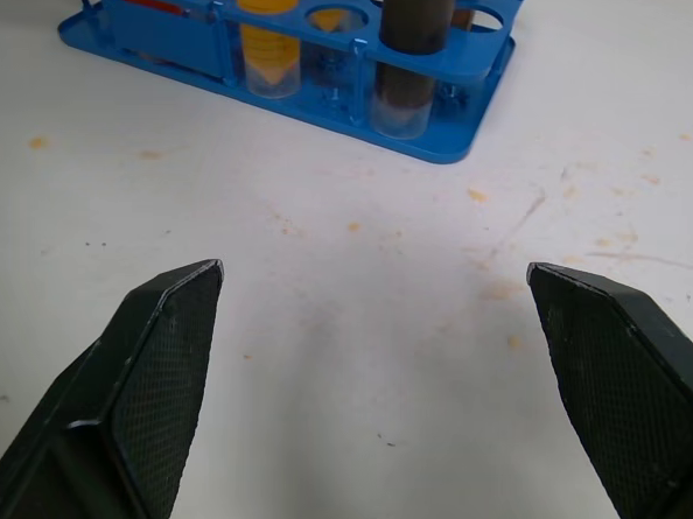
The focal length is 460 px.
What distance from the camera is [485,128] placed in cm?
24.2

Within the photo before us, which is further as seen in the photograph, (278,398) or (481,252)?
(481,252)

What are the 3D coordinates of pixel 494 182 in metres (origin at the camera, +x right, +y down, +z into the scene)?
(0.069, -0.036, 0.217)

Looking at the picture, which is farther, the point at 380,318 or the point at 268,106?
the point at 268,106

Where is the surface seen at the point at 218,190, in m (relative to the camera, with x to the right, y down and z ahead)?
(-0.056, -0.031, 0.204)

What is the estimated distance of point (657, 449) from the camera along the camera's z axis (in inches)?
2.52

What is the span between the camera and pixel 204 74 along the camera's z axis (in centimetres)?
24.2

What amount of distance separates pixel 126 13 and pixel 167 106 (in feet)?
0.157

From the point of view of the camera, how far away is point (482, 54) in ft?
0.665

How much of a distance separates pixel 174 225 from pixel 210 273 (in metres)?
0.106

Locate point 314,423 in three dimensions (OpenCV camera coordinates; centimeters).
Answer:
(-1.0, 5.2, 14.5)

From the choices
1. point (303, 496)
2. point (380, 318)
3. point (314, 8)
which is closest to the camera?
point (303, 496)

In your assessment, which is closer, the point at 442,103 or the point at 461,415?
the point at 461,415

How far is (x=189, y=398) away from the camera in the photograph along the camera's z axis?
80 millimetres

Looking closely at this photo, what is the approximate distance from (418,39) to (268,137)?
0.084 metres

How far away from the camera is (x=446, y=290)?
177 millimetres

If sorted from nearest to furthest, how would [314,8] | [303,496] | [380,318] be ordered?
[303,496], [380,318], [314,8]

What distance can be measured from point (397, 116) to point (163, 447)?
7.26 inches

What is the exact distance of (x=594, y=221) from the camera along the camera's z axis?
0.205m

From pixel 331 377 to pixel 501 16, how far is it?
0.189 metres

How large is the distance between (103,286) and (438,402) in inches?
5.02

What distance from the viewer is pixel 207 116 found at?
9.23 inches

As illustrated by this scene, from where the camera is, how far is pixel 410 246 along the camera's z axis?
19.0cm
